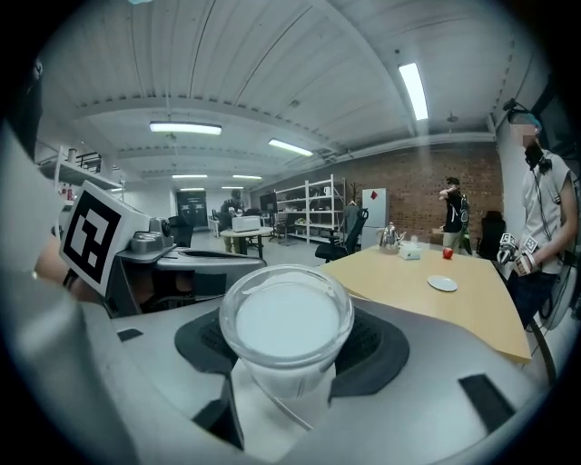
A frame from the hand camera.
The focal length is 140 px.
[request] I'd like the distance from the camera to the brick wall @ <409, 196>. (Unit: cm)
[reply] About 248.3 centimetres.
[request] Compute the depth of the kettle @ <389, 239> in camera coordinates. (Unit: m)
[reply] About 0.919 metres.
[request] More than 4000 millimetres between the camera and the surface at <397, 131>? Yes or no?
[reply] No
